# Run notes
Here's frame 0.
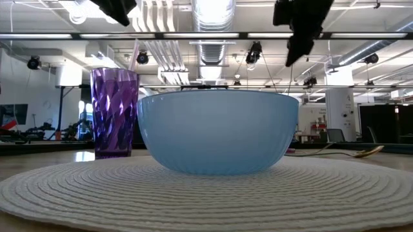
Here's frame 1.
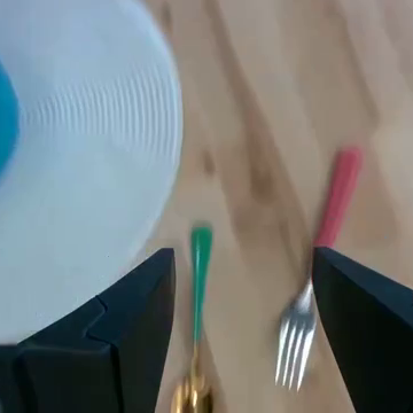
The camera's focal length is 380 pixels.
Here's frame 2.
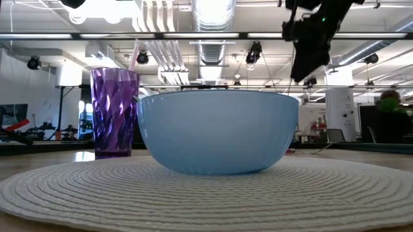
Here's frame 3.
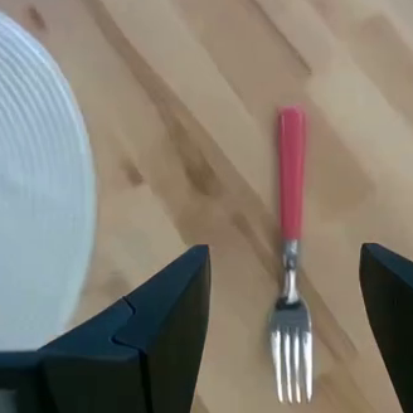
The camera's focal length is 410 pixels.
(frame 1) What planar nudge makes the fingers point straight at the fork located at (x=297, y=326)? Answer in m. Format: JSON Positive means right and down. {"right_m": 0.053, "down_m": 0.138}
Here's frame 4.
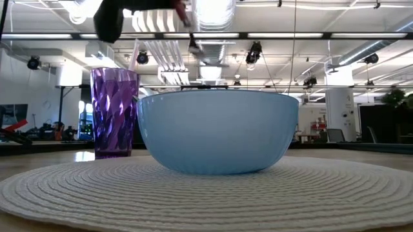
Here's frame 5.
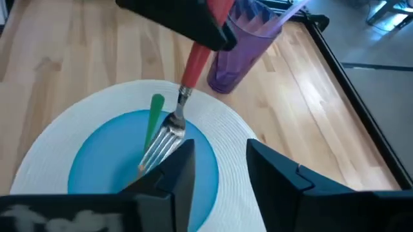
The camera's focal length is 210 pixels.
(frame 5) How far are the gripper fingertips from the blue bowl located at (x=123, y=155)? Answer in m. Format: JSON {"value_m": 0.233}
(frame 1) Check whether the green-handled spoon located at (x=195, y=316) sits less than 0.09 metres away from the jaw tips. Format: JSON {"value": false}
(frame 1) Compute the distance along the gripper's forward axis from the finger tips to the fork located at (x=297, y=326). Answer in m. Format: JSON {"value_m": 0.147}
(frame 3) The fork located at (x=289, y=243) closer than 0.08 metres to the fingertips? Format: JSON {"value": false}
